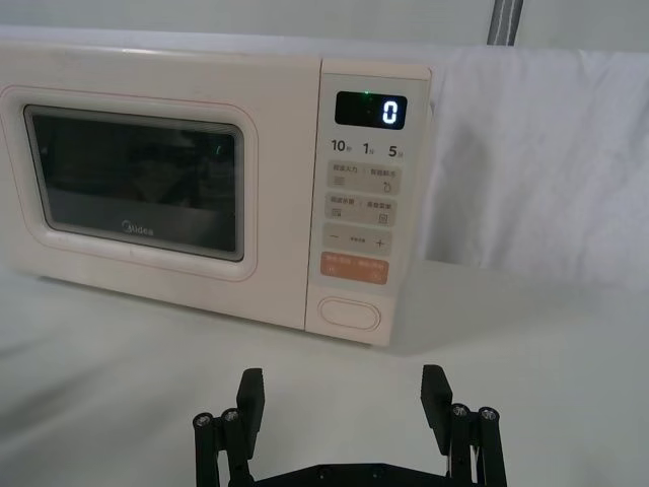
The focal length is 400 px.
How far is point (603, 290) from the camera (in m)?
0.542
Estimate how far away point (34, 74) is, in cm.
34.1
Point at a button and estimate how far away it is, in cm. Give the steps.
Location: (339, 311)
Endpoints: (319, 308), (380, 319)
Size in pixels = sqrt((380 - 319)^2 + (319 - 308)^2) = 62 px
Actual size ≈ 5.6 cm
Depth = focal length * actual size / size in pixels = 400 * 5.6 / 62 = 36.1 cm
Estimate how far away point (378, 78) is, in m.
0.285
